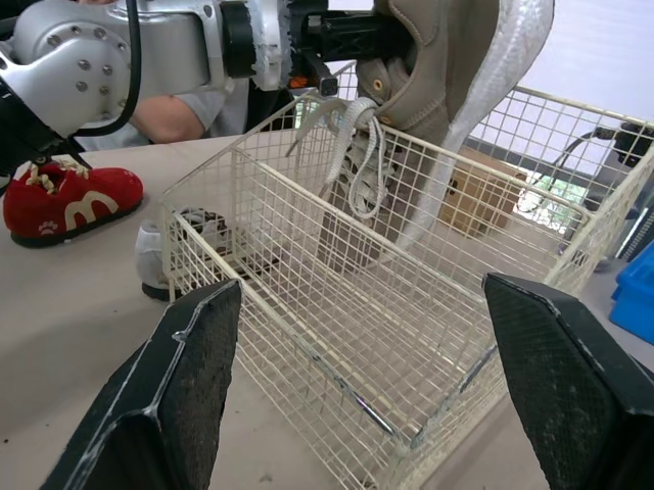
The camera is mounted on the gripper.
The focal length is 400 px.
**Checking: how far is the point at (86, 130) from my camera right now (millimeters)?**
roughly 235 millimeters

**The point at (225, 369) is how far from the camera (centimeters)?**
roughly 9.0 centimeters

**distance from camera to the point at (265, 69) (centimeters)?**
roughly 25.4 centimeters

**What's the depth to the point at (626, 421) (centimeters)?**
roughly 5.6 centimeters

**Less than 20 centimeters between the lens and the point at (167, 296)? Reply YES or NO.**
NO

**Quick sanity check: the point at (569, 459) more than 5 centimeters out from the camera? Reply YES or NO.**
YES

